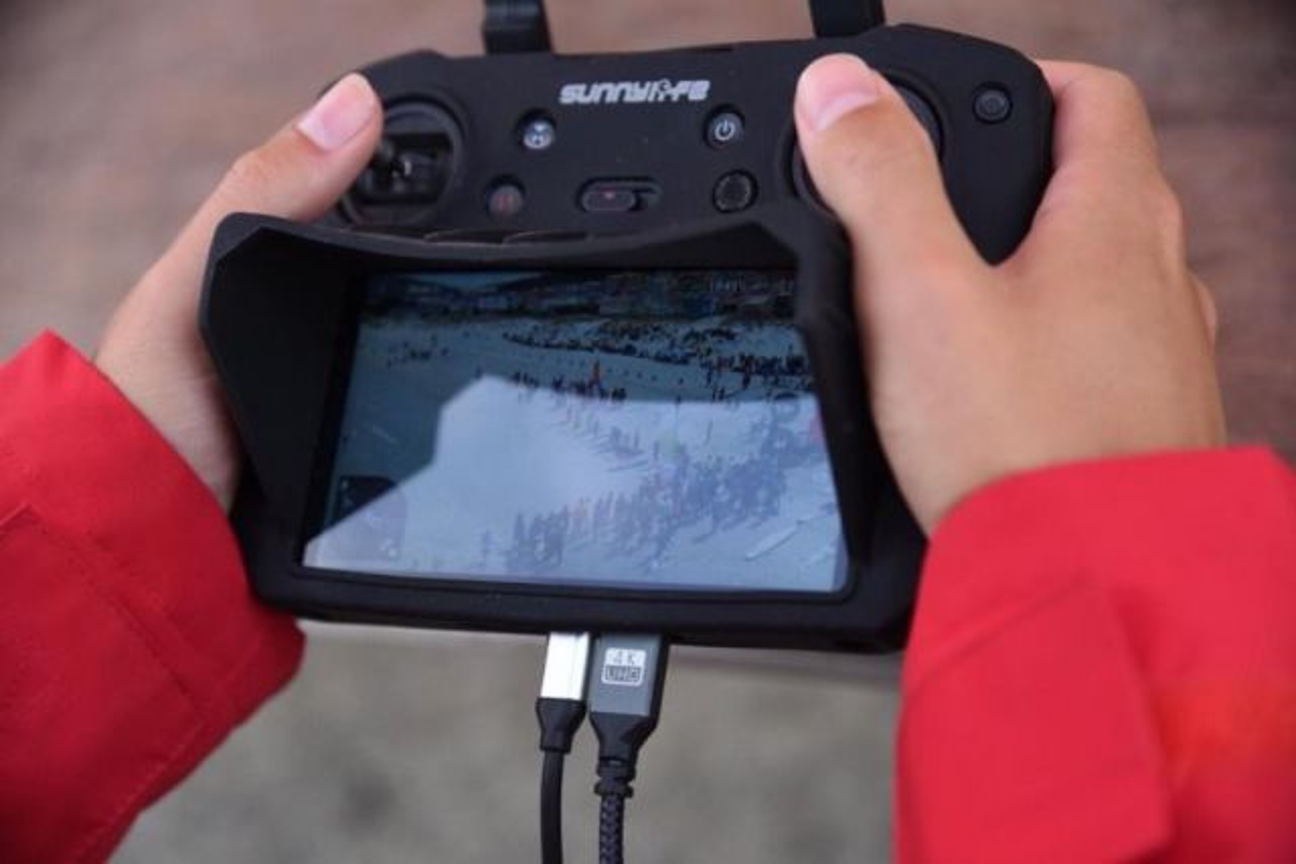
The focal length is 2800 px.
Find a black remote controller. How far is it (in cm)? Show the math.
Location: (628, 219)
Endpoints: (246, 438), (1047, 152)
Size in pixels = √((1047 - 246)² + (438 - 152)²) = 851 px
Physical size ≈ 20.0 cm
Distance = focal length · physical size / size in pixels = 2800 · 20.0 / 851 = 65.8 cm
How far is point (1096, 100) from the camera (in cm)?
62.9
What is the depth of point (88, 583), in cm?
65.3
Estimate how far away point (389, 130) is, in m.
0.70
